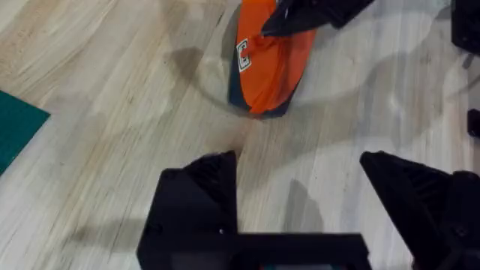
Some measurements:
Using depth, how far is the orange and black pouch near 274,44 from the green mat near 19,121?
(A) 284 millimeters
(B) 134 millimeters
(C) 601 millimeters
A
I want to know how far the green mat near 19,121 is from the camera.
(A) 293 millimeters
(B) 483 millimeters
A
